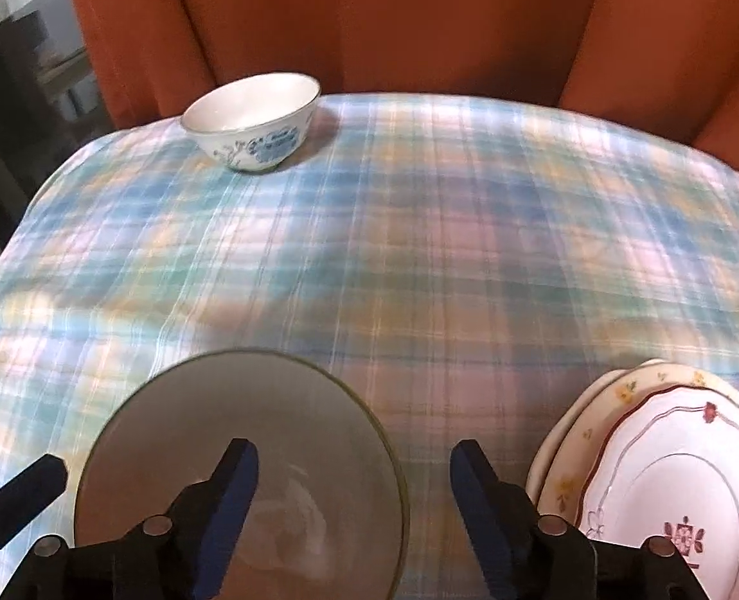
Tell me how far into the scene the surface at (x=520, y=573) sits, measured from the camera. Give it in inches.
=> The camera sees the surface at (x=520, y=573) at a depth of 2.4 inches.
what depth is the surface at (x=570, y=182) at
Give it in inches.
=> The z-distance from the camera to the surface at (x=570, y=182) is 13.4 inches.
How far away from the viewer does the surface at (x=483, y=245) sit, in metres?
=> Seen from the camera, the surface at (x=483, y=245) lies at a depth of 0.286 metres.
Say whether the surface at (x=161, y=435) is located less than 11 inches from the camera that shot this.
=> Yes.
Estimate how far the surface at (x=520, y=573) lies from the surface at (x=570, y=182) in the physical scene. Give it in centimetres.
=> The straight-line distance between the surface at (x=570, y=182) and the surface at (x=520, y=573) is 36.6 centimetres.
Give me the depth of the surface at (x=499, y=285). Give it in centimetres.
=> Along the camera's viewing axis, the surface at (x=499, y=285) is 26.3 centimetres out.
